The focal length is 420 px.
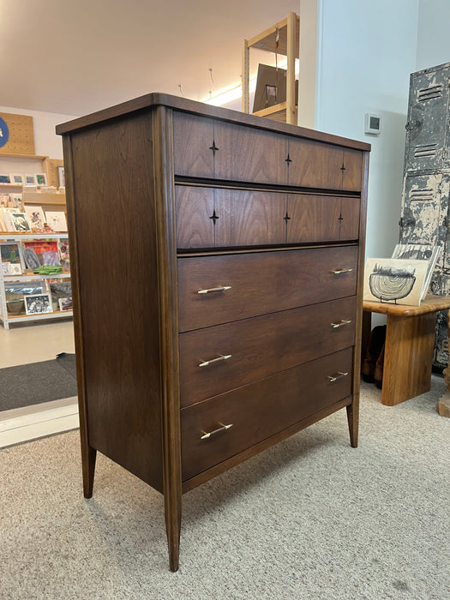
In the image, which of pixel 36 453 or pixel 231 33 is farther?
pixel 231 33

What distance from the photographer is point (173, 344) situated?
1.09 meters

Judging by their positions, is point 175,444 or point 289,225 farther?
point 289,225

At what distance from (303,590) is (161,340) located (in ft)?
2.49

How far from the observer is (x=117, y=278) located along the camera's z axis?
1226mm

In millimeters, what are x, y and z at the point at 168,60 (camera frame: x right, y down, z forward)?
(-645, -2732, 4816)

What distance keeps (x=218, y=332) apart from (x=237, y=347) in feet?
0.34

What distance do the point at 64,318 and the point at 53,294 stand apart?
1.00 ft

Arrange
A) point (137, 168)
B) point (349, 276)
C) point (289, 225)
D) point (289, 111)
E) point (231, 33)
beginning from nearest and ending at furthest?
point (137, 168) < point (289, 225) < point (349, 276) < point (289, 111) < point (231, 33)

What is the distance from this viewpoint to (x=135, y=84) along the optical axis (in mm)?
5668

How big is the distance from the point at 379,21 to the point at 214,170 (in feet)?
7.06

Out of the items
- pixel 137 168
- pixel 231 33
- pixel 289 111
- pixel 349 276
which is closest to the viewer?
pixel 137 168

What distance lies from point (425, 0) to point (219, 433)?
3.06m

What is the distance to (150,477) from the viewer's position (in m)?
1.23

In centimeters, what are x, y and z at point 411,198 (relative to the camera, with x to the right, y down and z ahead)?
(117, -64, 265)

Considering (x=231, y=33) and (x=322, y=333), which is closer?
(x=322, y=333)

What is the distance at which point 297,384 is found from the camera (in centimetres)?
154

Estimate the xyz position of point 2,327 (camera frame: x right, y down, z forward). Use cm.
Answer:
(-229, 28, 434)

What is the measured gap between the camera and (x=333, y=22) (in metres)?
2.27

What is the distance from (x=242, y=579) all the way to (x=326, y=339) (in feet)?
2.80

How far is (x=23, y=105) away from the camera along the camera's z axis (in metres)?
6.77

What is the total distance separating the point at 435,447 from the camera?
73.2 inches

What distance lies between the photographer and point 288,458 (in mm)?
1777
